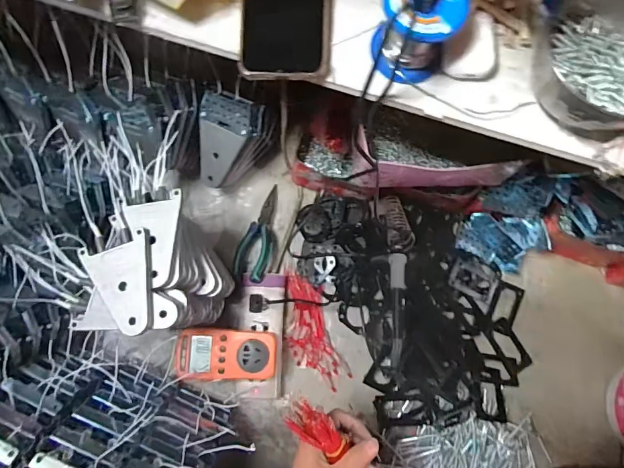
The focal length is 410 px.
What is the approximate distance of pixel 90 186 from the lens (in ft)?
1.610

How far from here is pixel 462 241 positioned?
0.614 m

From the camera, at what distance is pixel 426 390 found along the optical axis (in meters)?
0.571

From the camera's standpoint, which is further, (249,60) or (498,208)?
(498,208)

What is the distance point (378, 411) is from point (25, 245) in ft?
1.573

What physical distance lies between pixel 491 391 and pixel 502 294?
0.462 feet

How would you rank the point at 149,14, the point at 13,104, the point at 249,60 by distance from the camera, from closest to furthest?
the point at 149,14 < the point at 249,60 < the point at 13,104

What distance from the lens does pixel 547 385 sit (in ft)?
1.940

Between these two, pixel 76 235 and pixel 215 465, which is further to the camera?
pixel 215 465

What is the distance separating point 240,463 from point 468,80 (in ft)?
1.753

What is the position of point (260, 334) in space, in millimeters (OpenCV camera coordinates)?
(-69, 134, 545)

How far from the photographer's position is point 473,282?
2.003ft

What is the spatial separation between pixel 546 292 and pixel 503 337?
9.8 centimetres

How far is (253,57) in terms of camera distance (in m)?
0.417

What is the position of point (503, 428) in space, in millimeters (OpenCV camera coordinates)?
(263, 267, 560)

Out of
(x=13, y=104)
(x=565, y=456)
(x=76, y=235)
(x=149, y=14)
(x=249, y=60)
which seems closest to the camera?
(x=149, y=14)

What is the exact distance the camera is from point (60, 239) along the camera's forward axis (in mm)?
450

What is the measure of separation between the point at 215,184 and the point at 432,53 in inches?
13.87

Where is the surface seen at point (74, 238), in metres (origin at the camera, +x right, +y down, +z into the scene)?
(-0.268, 0.005, 0.461)

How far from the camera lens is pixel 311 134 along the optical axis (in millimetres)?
585

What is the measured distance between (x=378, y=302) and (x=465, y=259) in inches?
5.75

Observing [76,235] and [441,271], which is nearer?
[76,235]

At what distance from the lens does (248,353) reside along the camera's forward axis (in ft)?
1.757
